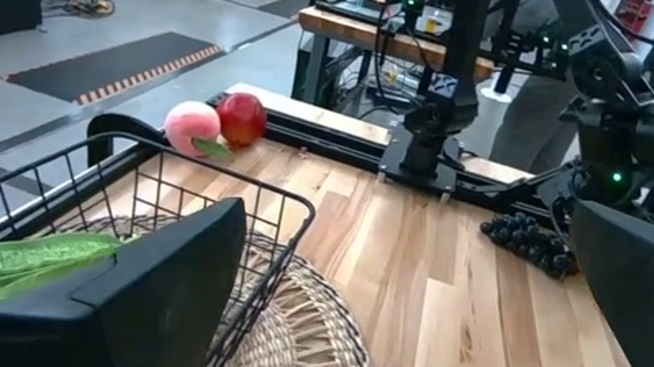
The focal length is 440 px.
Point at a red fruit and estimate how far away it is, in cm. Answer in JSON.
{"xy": [241, 109], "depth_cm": 68.1}
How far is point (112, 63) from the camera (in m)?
2.879
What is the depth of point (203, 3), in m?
4.598
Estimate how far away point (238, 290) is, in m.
0.454
